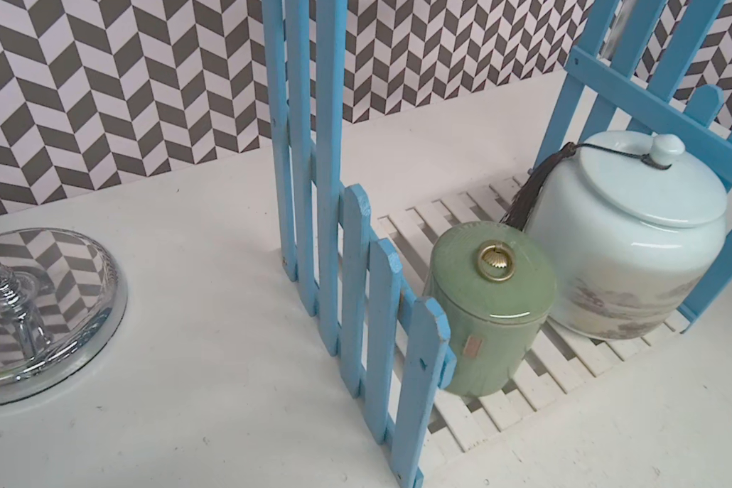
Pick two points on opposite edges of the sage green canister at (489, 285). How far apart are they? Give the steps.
Real size ≈ 10.5 cm
Opposite edges: (474, 221), (511, 378)
Size in the image = √((511 − 474)² + (378 − 221)²) = 161 px
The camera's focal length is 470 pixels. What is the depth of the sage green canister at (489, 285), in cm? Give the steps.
Depth = focal length × real size / size in the image = 470 × 10.5 / 161 = 30.7 cm
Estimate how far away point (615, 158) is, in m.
0.338
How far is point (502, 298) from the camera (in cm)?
29.5
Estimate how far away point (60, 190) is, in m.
0.445
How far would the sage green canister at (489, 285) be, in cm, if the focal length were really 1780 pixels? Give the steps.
Depth = focal length × real size / size in the image = 1780 × 10.5 / 161 = 116.1 cm
